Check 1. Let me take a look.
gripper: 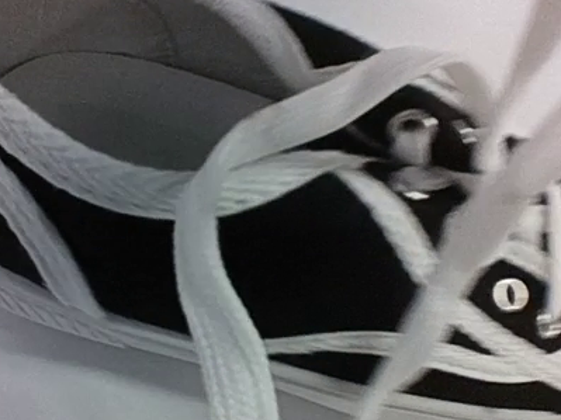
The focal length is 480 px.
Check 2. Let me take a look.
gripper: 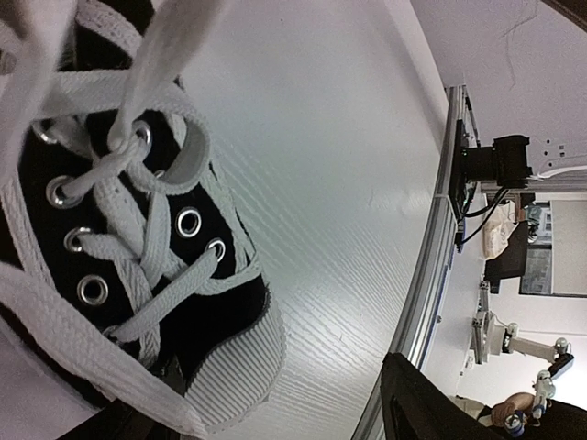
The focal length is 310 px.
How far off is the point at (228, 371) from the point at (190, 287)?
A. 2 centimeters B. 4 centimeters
B.

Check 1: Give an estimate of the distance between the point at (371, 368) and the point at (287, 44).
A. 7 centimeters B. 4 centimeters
A.

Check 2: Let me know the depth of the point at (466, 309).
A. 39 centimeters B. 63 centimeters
B.

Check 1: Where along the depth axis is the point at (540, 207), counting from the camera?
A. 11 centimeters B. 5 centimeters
A.

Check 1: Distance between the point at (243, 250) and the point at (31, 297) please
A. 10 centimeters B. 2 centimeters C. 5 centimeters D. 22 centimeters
C.

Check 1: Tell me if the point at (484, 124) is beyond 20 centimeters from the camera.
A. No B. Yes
A.

